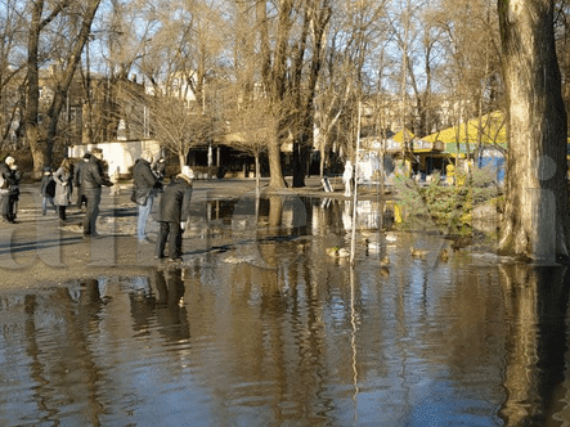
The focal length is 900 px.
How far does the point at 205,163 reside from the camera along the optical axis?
67.0 meters

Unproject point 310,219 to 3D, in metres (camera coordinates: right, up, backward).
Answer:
(0.70, -0.15, -24.47)

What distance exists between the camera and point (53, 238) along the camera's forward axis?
1755 cm

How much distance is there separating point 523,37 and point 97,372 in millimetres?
9688

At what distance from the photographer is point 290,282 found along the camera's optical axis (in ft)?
40.9

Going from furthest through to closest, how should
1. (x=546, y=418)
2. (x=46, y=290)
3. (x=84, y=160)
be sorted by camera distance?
(x=84, y=160), (x=46, y=290), (x=546, y=418)

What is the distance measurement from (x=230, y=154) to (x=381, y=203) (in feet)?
129

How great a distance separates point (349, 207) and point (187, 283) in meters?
18.3

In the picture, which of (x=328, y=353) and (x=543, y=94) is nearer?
(x=328, y=353)

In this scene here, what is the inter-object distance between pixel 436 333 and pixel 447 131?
88.3 ft

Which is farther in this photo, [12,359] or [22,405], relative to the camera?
[12,359]

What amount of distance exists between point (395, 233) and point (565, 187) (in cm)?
554

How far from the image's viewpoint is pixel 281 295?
37.2ft

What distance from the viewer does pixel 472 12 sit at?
34.2 metres

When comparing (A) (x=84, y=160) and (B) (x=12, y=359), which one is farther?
(A) (x=84, y=160)

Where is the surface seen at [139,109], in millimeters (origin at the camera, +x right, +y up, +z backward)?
(-10489, 7528, -66019)

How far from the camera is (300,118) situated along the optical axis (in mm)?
40725

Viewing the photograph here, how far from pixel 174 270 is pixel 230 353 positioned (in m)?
5.75

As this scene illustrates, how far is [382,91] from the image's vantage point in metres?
61.9

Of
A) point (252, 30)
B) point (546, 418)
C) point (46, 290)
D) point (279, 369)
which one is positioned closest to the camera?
point (546, 418)

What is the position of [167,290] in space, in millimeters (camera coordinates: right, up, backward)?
(-1495, -978, -11809)

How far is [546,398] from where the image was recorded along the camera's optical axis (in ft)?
21.2

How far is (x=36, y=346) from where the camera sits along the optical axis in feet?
27.5
